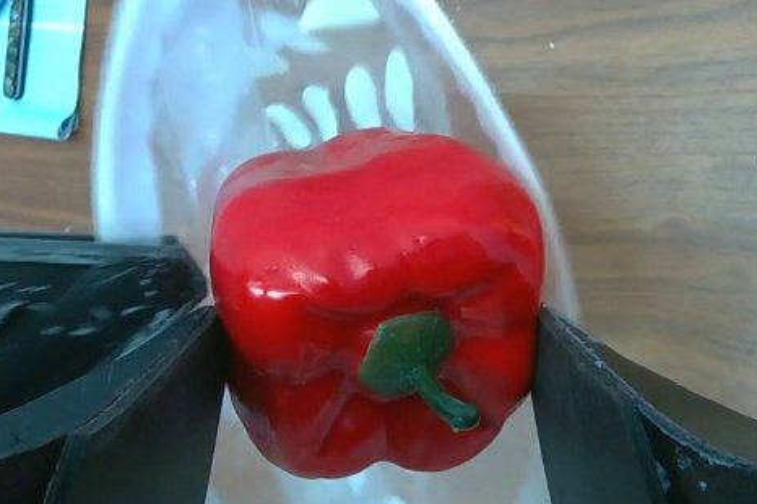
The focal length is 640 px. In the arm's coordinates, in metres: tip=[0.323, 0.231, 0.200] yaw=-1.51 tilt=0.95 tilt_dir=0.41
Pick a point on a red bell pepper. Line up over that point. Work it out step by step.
Red bell pepper: at (377, 257)
Where the gripper would land: (379, 321)
Gap right in the picture: about 0.014 m
Gap up in the picture: about 0.016 m
Picture right, in the arm's axes = (cos(yaw), sin(yaw)) = (cos(-1.51), sin(-1.51)) = (0.061, -0.998)
Picture up, in the arm's axes = (-sin(yaw), cos(yaw)) = (0.998, 0.061)
Move = gap right * picture right + gap up * picture up = 0.014 * (0.061, -0.998) + 0.016 * (0.998, 0.061) = (0.017, -0.013) m
Goal = tip + move = (0.323, 0.231) + (0.017, -0.013) = (0.340, 0.218) m
Length of the move = sqrt(0.017^2 + (-0.013)^2) = 0.021 m
Lined up already (within 0.02 m)? 0.021 >= 0.02, so no
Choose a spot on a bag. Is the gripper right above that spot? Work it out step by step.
Bag: at (276, 26)
Where the gripper would land: (379, 321)
Gap right in the picture: about -0.150 m
Gap up in the picture: about 0.140 m
Picture right, in the arm's axes = (cos(yaw), sin(yaw)) = (cos(-1.51), sin(-1.51)) = (0.061, -0.998)
Picture up, in the arm's axes = (-sin(yaw), cos(yaw)) = (0.998, 0.061)
Move = gap right * picture right + gap up * picture up = -0.150 * (0.061, -0.998) + 0.140 * (0.998, 0.061) = (0.131, 0.158) m
Goal = tip + move = (0.323, 0.231) + (0.131, 0.158) = (0.454, 0.389) m
Length of the move = sqrt(0.131^2 + 0.158^2) = 0.205 m
Lined up (within 0.02 m)? 0.205 >= 0.02, so no
